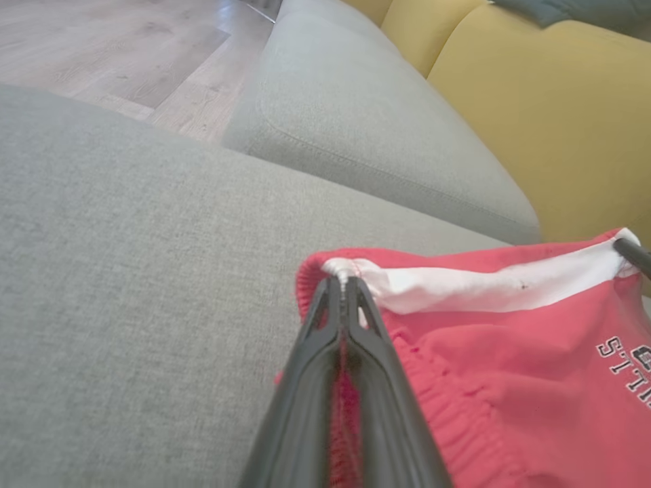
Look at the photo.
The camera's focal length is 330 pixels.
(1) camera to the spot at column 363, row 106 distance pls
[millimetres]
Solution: 546
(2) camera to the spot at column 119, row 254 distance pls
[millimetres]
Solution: 156
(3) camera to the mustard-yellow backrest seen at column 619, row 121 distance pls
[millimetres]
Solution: 545
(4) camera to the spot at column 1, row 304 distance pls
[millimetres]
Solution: 122
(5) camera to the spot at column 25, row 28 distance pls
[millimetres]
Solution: 1084
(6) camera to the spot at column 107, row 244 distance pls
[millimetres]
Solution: 159
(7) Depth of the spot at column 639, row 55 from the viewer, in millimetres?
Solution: 572
